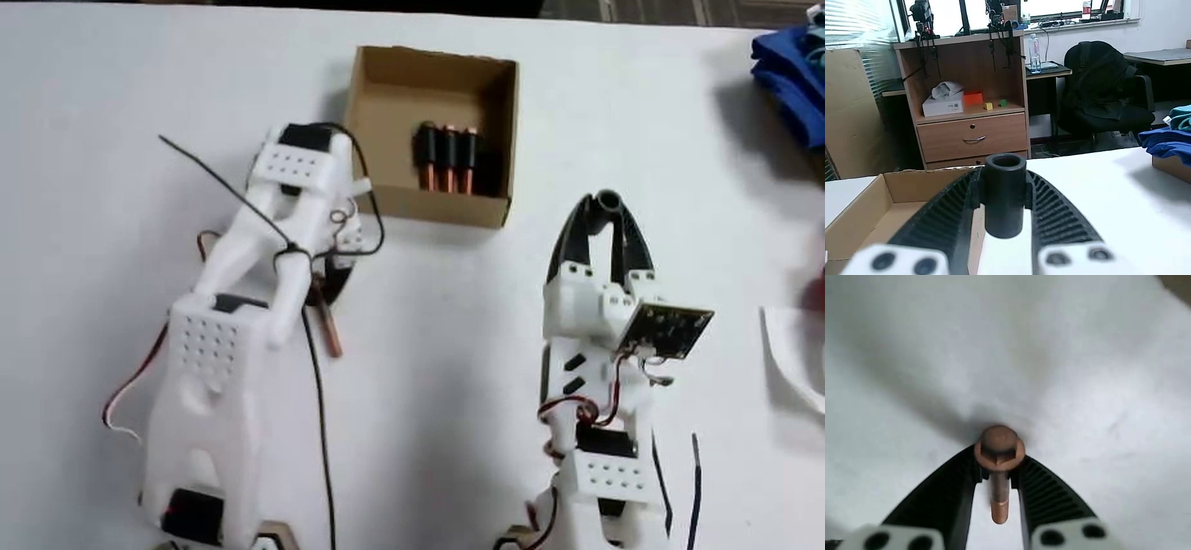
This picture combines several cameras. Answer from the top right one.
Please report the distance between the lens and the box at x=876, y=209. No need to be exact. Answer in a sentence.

From the lens, the box at x=876, y=209 is about 324 mm away.

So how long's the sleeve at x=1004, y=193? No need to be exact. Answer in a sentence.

In real life, the sleeve at x=1004, y=193 is about 42 mm long.

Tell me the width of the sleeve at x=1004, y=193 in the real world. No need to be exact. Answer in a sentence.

The true width of the sleeve at x=1004, y=193 is 20 mm.

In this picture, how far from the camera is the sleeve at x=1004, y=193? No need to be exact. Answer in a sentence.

Along the camera's viewing axis, the sleeve at x=1004, y=193 is 123 mm out.

